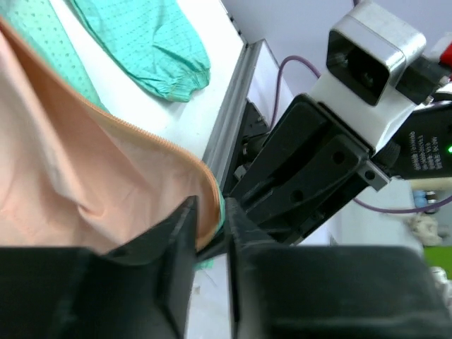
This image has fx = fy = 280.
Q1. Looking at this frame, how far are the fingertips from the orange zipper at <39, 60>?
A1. Something like 15.3 cm.

